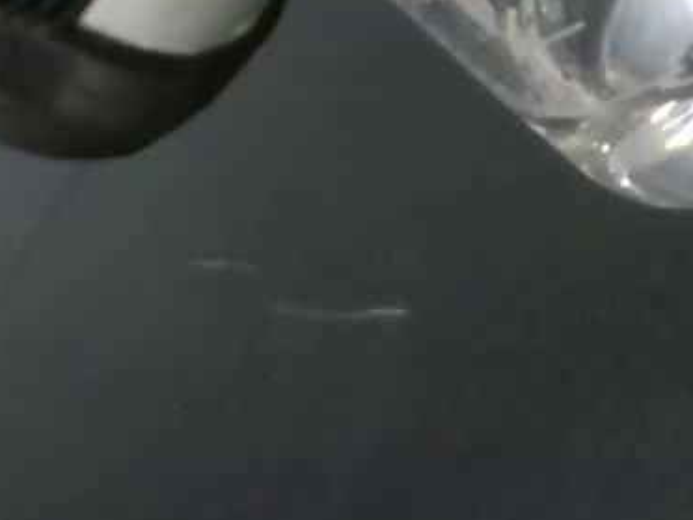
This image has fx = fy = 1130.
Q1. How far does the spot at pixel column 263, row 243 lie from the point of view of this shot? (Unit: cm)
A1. 36.7

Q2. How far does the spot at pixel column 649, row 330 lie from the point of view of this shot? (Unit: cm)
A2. 24.1

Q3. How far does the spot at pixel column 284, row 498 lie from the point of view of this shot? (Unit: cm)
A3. 27.8

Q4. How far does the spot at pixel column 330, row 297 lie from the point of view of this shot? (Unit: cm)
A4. 32.3

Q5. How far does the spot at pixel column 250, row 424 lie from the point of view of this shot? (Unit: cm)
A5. 30.6

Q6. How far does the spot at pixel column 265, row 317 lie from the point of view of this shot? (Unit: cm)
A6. 33.6

